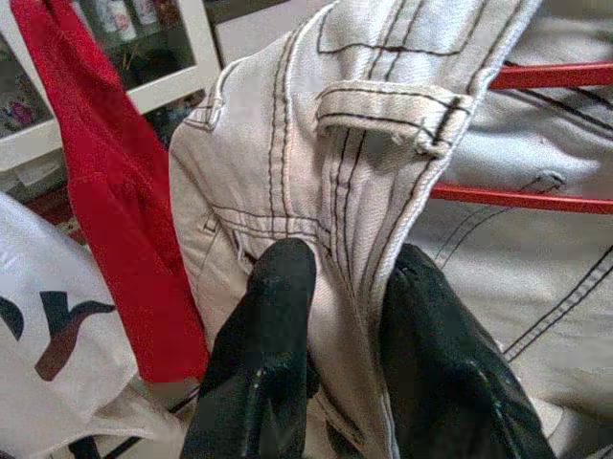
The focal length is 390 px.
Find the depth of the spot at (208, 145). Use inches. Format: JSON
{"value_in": 5.6}
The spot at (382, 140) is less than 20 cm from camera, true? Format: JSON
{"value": true}
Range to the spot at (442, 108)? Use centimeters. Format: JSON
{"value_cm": 7.1}
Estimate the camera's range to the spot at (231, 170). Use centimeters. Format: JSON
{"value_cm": 13.1}
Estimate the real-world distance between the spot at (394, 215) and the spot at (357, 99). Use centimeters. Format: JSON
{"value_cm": 2.5}
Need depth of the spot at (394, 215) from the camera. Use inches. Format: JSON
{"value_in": 3.1}
